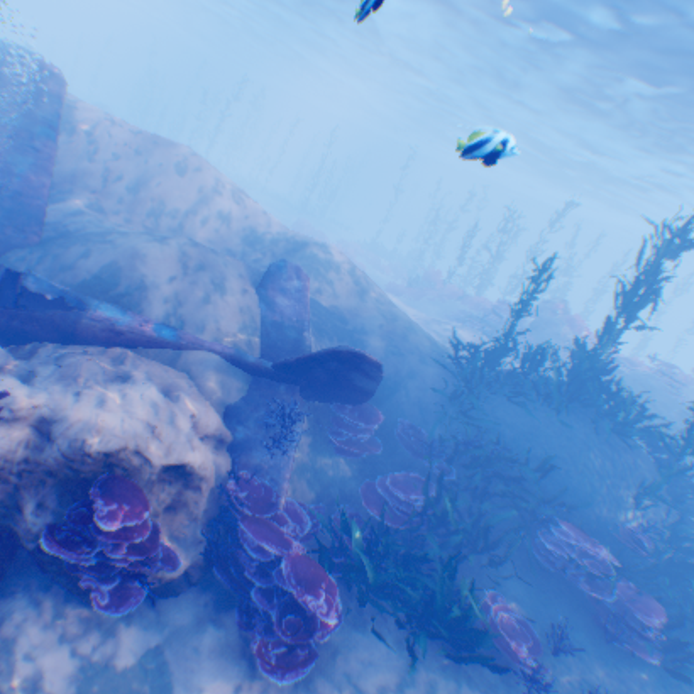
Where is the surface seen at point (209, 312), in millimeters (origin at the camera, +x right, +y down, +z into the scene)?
(-2389, -593, 9221)

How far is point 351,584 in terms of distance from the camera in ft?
26.8

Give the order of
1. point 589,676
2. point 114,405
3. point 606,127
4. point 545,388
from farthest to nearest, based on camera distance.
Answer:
1. point 606,127
2. point 545,388
3. point 589,676
4. point 114,405

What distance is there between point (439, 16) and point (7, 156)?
2202 cm

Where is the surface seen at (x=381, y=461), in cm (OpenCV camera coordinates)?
(66, 226, 1073)

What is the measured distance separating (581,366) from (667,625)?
509cm

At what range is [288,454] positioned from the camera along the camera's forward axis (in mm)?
8882

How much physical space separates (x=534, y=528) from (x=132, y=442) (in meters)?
7.64

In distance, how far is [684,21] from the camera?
55.1ft

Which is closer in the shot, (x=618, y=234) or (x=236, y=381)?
(x=236, y=381)

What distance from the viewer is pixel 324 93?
70796 mm

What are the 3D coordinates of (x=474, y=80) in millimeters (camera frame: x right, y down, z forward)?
(7636, -16076, 33100)

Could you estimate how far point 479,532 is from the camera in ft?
31.1

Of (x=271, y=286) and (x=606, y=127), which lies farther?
(x=606, y=127)

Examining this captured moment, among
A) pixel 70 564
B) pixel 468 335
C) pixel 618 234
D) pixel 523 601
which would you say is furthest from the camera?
pixel 618 234

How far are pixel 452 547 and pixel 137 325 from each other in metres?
6.58

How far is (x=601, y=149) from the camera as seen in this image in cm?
3530

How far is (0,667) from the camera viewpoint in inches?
220

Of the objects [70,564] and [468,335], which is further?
[468,335]

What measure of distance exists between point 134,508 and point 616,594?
7.99 m

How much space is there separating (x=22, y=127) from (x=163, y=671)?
1038 centimetres

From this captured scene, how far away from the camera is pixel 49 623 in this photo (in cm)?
613

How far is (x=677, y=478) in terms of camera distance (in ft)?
38.4
